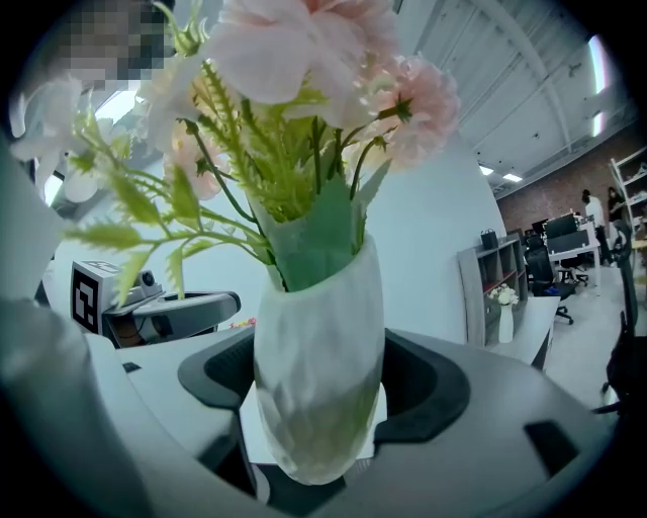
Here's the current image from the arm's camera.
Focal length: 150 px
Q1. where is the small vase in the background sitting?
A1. It's on the white tabletop next to the grey shelf unit.

Q2. the depth at pixel [360, 340] (millimetres)? No need to be exact. Return JSON.
A2. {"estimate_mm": 75}

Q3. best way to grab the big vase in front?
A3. grip around its body, gently, keep it upright

Q4. If I drew a straight line from pixel [318, 294] to pixel [388, 202], how long would it be (millimetres)? No need to be exact. Return JSON.
A4. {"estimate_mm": 958}

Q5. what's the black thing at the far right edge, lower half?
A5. an office chair

Q6. What's the depth to the white faceted vase at pixel [317, 374] (millimetres)? No need to be exact. Return JSON.
A6. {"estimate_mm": 67}

Q7. distance between the white faceted vase at pixel [317, 374] and pixel [299, 383] (millimetres)? No need to be exact. Return JSON.
A7. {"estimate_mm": 11}

